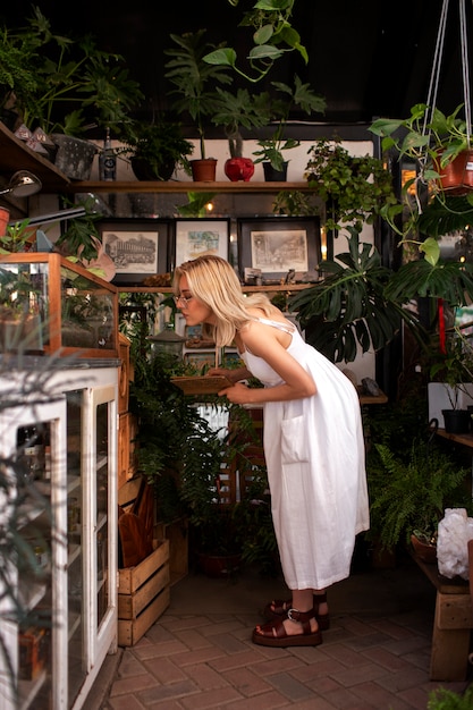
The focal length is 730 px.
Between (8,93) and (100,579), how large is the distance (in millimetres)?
2361

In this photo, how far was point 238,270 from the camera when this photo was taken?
4660mm

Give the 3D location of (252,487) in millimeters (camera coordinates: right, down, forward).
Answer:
(92, 764, 4227)

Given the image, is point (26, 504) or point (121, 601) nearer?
point (26, 504)

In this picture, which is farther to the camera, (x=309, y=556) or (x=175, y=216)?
(x=175, y=216)

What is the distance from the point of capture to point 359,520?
11.0 feet

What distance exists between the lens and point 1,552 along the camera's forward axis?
0.92 metres

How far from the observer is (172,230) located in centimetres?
467

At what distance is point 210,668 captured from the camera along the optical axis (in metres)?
3.00

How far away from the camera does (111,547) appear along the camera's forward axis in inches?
117

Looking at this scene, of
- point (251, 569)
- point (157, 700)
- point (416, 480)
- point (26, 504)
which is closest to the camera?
point (26, 504)

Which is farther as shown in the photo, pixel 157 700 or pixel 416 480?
pixel 416 480

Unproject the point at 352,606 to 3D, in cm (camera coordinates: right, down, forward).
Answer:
(59, 128, 372)

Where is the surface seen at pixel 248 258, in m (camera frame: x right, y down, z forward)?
(0.08, -0.62, 4.65)

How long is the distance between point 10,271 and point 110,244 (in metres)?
2.54

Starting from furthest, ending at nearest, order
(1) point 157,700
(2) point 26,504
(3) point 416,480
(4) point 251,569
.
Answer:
(4) point 251,569
(3) point 416,480
(1) point 157,700
(2) point 26,504

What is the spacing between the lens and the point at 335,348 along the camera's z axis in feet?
13.7

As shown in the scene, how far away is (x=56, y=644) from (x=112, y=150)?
3.32 metres

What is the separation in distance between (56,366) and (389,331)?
10.6 ft

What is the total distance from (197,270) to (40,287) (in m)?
1.00

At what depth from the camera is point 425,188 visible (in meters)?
4.70

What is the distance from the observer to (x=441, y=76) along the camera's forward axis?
493 cm

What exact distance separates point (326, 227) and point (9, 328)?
12.2 feet
